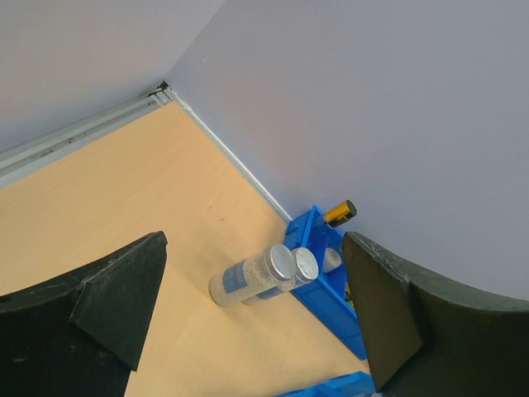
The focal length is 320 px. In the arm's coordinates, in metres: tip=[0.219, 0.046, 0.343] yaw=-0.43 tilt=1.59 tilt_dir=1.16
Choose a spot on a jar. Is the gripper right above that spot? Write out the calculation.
Jar: at (269, 268)
Going straight down, the gripper lands at: (35, 372)
Offset right in the image ≈ 0.210 m
Offset up in the image ≈ 0.150 m
Image right, in the arm's axes = (cos(yaw), sin(yaw)) = (cos(-0.43), sin(-0.43)) = (0.909, -0.417)
Image up, in the arm's axes = (-sin(yaw), cos(yaw)) = (0.417, 0.909)
Move = offset right * image right + offset up * image up = 0.210 * (0.909, -0.417) + 0.150 * (0.417, 0.909) = (0.253, 0.049) m
New position = tip + move = (0.219, 0.046) + (0.253, 0.049) = (0.472, 0.095) m
Distance to move = sqrt(0.253^2 + 0.049^2) = 0.258 m
Lined up (within 0.02 m)? 0.258 >= 0.02, so no
